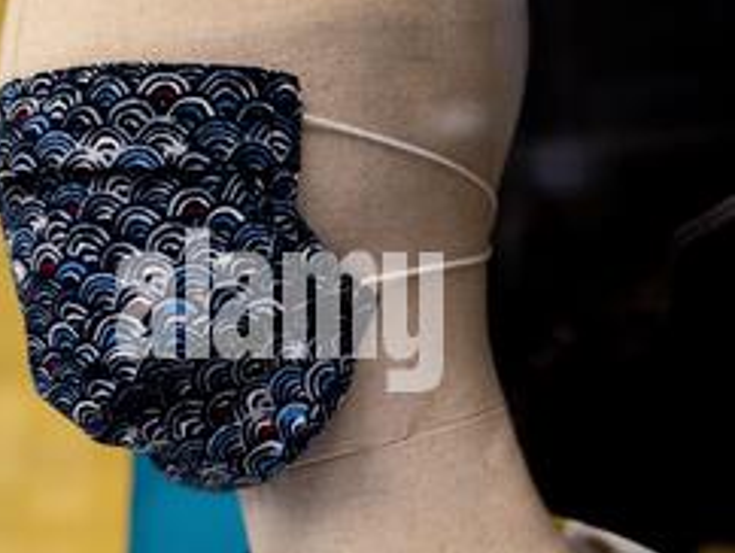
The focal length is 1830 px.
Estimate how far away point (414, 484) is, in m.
0.65
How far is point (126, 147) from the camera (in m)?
0.62
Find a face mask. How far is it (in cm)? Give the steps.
Location: (132, 238)
Endpoints: (77, 68), (271, 475)
Span in the image = √((271 − 77)² + (475 − 68)²) = 451 px
Real span ≈ 15.4 cm
Depth = focal length × real span / span in the image = 1830 × 15.4 / 451 = 62.5 cm
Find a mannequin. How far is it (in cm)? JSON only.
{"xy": [381, 59], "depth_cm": 63.8}
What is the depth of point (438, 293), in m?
0.66
